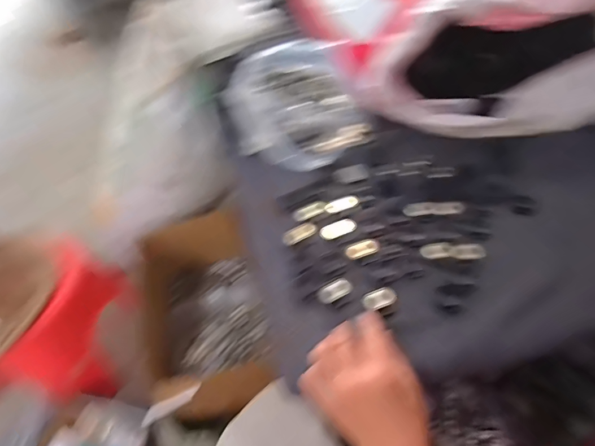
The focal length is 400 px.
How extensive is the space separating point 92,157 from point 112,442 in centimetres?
74.5

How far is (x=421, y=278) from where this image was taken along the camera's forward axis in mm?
454

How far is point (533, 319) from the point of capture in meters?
0.436

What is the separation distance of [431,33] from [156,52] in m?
0.476

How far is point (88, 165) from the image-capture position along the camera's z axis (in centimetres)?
112.1

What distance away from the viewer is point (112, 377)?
829 millimetres

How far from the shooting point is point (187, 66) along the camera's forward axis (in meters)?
0.746

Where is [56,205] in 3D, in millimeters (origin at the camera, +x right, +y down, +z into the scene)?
(-662, -47, 1086)

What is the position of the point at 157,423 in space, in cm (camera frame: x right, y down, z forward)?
(-25.7, 36.9, 72.7)

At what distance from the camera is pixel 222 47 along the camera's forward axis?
29.99 inches

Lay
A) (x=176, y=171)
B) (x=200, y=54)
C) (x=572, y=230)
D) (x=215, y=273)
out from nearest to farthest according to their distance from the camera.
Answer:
(x=572, y=230)
(x=200, y=54)
(x=176, y=171)
(x=215, y=273)

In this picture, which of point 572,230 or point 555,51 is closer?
point 572,230

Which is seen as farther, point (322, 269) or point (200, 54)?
point (200, 54)

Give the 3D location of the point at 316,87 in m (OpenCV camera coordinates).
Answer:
(0.034, -0.236, 0.689)

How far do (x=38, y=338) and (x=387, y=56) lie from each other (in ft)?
2.583

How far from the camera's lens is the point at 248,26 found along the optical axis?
741mm

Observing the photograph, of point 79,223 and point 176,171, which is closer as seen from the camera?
point 176,171

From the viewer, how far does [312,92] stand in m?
0.695

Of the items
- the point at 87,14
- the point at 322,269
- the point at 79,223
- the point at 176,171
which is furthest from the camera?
the point at 87,14

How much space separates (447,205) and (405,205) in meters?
0.056

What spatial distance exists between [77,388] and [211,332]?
0.898 feet

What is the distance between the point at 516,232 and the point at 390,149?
0.218 m

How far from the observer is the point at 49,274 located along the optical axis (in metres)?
0.781
